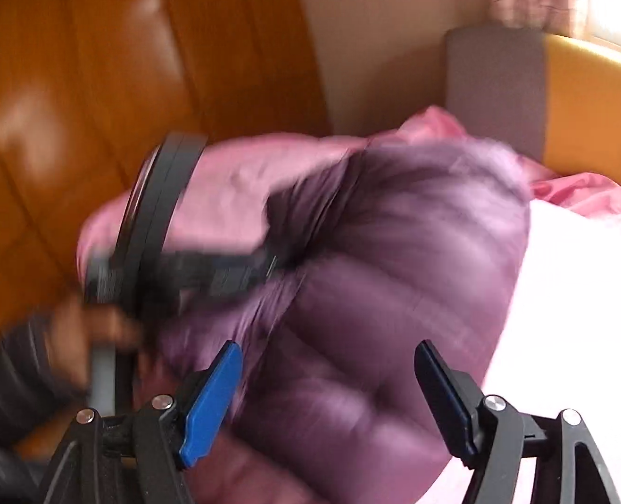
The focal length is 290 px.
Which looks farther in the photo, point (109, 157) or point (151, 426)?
point (109, 157)

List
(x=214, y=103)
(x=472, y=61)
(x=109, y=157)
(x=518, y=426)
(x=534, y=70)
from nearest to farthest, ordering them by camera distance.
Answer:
(x=518, y=426)
(x=534, y=70)
(x=472, y=61)
(x=109, y=157)
(x=214, y=103)

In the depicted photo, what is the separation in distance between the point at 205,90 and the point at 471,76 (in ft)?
3.584

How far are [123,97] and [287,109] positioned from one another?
866mm

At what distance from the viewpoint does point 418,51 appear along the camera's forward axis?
0.793 meters

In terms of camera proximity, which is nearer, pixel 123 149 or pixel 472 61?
pixel 472 61

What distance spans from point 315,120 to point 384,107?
0.449 m

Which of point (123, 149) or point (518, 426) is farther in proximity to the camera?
point (123, 149)

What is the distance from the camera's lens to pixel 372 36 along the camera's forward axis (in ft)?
3.410

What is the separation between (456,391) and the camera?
0.076 meters

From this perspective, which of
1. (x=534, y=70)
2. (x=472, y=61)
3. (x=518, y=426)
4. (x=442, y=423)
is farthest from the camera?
(x=472, y=61)

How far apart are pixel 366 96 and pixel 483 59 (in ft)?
2.253

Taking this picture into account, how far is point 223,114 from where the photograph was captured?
1242 millimetres

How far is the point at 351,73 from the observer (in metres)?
1.227

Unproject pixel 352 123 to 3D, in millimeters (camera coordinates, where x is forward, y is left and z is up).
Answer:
(1405, -214, 681)

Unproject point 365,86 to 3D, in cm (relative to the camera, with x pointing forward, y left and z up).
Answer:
(123.1, -25.4, 81.2)

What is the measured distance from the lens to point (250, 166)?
0.689 metres

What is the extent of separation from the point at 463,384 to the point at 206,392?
3.40 inches

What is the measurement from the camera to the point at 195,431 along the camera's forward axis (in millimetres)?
68

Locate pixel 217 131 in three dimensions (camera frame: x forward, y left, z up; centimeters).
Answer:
(126.1, 45.2, 58.6)

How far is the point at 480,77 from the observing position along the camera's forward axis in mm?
675

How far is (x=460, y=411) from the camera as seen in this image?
0.069 m

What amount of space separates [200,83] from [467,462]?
143.7 cm
